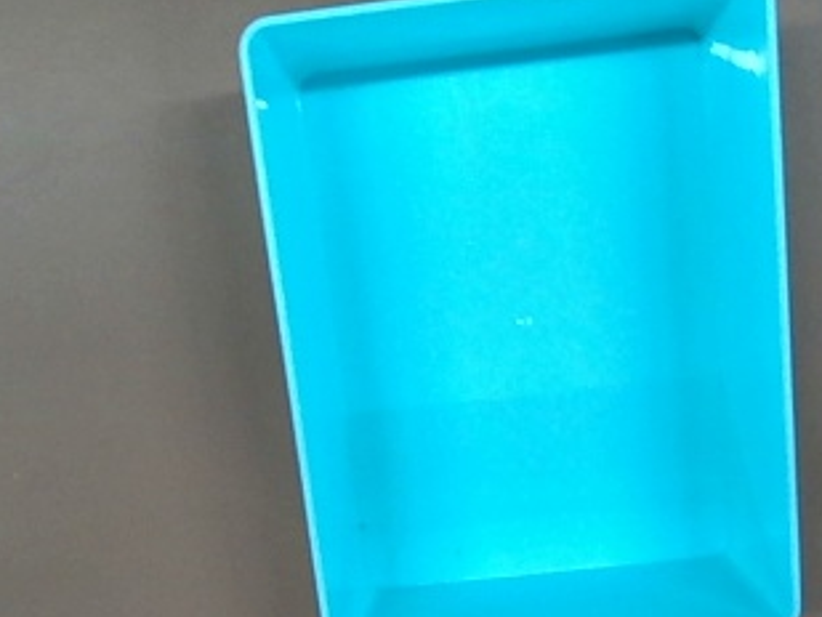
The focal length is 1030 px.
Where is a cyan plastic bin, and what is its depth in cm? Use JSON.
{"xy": [525, 179], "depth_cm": 57.5}
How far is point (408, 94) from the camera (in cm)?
56.6
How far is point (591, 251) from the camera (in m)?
0.58
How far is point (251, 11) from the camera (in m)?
0.56
